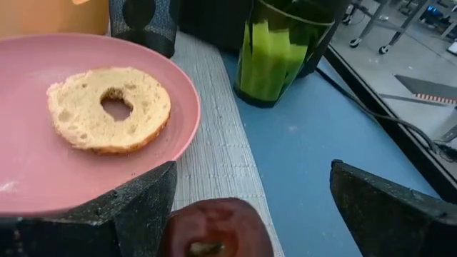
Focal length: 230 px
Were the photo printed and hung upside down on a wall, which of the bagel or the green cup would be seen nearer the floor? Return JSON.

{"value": "the green cup"}

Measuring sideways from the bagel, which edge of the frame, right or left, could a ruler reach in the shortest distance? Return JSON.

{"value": "left"}

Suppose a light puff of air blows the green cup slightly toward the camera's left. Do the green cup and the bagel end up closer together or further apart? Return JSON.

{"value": "closer together"}

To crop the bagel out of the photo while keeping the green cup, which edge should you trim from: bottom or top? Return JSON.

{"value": "bottom"}

